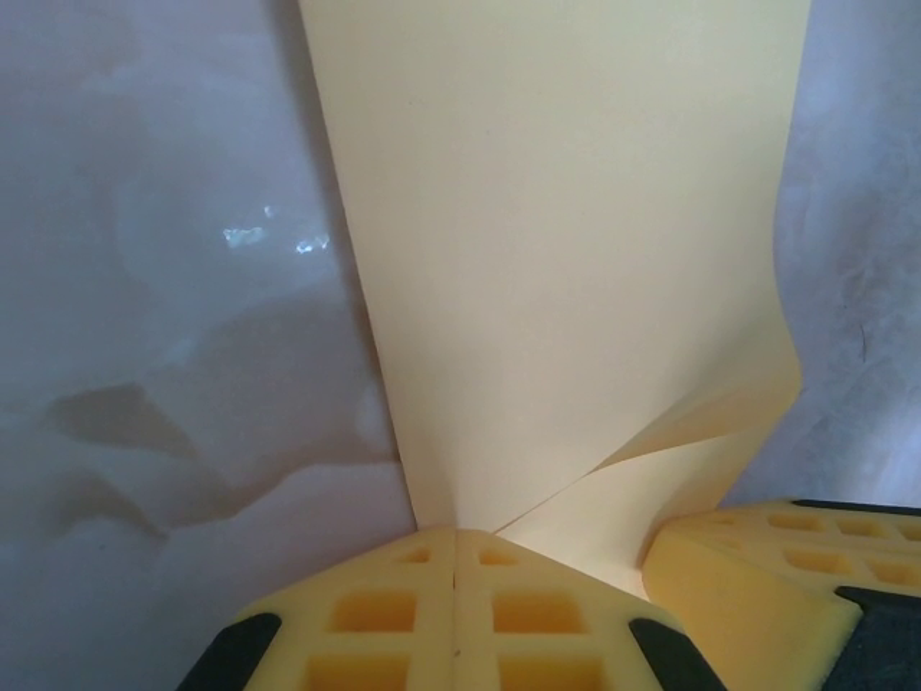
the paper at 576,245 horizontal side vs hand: right
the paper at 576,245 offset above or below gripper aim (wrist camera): up 5 centimeters
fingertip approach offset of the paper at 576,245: 2 centimeters
